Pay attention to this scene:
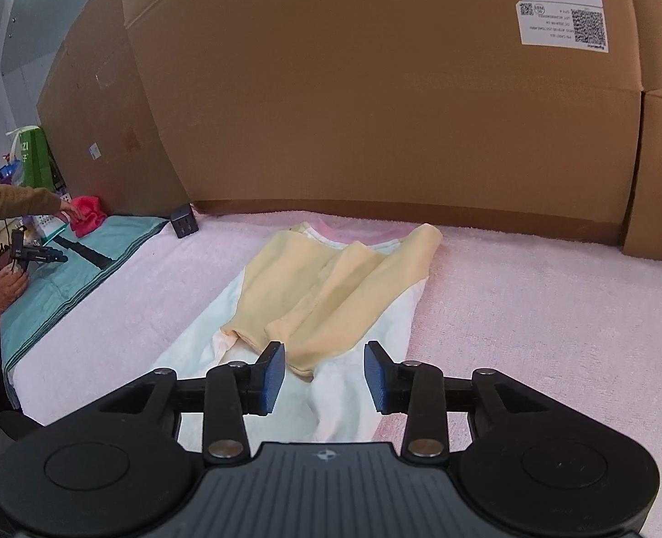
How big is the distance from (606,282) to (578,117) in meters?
0.142

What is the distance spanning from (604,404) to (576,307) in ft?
0.295

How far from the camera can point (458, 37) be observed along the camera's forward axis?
0.206 m

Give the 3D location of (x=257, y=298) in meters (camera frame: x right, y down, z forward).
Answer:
(-0.074, 0.029, 0.333)

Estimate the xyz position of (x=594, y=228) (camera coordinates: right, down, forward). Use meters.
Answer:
(0.241, -0.038, 0.240)

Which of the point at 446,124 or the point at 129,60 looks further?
the point at 129,60

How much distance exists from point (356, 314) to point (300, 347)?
5.2 cm

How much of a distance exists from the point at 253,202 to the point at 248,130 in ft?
0.395

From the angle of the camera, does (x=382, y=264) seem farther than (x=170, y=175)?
No

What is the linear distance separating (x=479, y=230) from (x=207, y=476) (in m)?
0.331

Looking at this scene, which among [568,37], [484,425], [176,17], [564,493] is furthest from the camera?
[176,17]

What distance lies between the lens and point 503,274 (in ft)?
0.897

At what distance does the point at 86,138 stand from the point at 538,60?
993 mm

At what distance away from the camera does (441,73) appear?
235 millimetres

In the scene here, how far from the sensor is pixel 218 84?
369mm

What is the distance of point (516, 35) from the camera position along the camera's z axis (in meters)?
0.179

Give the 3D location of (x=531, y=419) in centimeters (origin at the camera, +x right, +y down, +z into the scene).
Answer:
(4.5, 3.3, 6.1)

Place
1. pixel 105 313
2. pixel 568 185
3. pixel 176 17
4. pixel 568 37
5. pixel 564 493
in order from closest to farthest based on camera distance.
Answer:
1. pixel 564 493
2. pixel 568 37
3. pixel 568 185
4. pixel 176 17
5. pixel 105 313

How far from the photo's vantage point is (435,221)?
346 millimetres

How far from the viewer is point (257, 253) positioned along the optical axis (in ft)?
1.381

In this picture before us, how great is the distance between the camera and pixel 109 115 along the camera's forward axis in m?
0.576

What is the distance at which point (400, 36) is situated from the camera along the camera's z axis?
23.0cm
